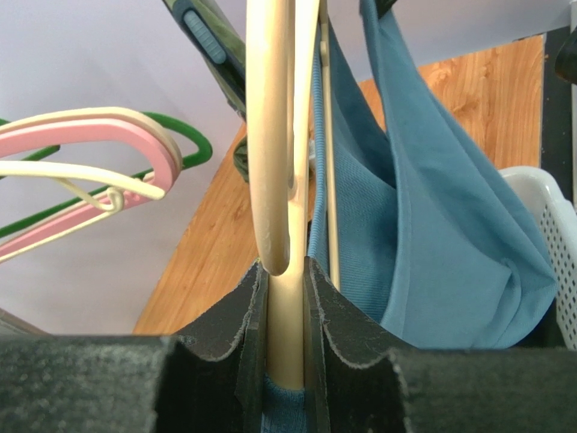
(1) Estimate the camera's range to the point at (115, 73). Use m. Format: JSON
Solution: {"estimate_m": 0.798}
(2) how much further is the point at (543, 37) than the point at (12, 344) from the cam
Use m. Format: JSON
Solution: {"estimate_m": 0.654}
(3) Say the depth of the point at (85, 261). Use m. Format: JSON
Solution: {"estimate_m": 0.736}
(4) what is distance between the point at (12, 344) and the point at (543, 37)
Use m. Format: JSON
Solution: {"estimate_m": 0.873}
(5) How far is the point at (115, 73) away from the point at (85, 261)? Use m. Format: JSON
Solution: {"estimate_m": 0.385}
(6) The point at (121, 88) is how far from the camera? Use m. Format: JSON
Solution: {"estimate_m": 0.807}
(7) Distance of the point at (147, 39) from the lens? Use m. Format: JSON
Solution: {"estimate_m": 0.860}
